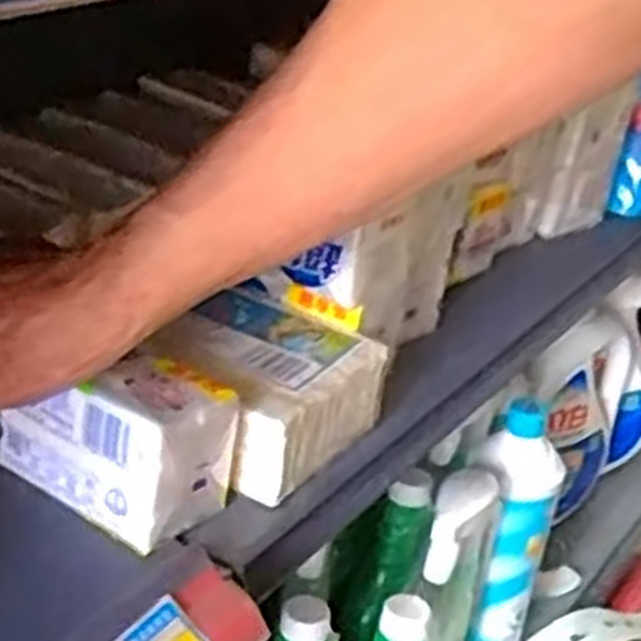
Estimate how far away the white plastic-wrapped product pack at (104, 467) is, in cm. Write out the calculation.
Edges: (0, 455), (233, 455)
Physical size ≈ 11.7 cm
Apparent size = 233 - 0 = 233 px
Focal length ≈ 1040 px
Depth = focal length × physical size / apparent size = 1040 × 11.7 / 233 = 52.2 cm
